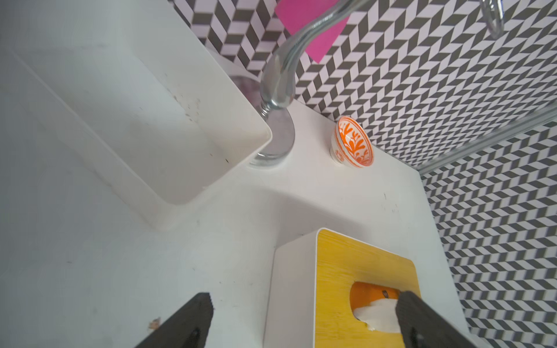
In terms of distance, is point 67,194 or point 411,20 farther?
point 411,20

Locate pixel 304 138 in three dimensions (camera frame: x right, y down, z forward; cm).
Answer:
(2.1, -10.1, 43.5)

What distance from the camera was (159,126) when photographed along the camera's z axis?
0.25 metres

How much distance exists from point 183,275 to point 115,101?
210 mm

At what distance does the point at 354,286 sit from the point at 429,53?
0.45m

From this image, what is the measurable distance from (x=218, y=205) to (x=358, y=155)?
34.2 centimetres

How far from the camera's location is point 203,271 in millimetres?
226

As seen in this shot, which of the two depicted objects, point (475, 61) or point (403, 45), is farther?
point (475, 61)

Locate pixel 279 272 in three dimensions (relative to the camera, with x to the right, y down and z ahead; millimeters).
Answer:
(-22, 106, 260)

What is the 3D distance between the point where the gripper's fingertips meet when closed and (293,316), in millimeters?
137

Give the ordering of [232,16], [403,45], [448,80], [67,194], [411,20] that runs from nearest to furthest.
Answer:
1. [67,194]
2. [232,16]
3. [411,20]
4. [403,45]
5. [448,80]

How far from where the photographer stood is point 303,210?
0.36 meters

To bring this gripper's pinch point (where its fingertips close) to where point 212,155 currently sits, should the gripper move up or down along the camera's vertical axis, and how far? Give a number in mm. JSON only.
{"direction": "up", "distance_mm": 93}

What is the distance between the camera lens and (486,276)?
63.3cm

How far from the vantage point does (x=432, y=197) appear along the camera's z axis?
0.79m

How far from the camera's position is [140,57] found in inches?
10.08

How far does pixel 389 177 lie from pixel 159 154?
1.996ft

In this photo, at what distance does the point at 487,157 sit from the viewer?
26.38 inches

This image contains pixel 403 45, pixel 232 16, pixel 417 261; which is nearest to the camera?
pixel 232 16

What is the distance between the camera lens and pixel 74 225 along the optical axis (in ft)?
0.59

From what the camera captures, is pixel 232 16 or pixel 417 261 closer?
pixel 232 16

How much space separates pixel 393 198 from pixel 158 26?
615mm

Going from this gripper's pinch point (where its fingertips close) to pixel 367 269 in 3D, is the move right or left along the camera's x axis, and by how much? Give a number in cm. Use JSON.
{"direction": "right", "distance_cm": 9.1}

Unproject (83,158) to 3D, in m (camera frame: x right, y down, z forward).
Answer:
(-0.206, -0.026, 0.189)

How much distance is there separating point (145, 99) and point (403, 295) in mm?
335

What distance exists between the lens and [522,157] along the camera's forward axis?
23.85 inches

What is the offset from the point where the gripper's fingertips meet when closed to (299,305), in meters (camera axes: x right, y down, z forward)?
(0.004, 0.066, 0.110)
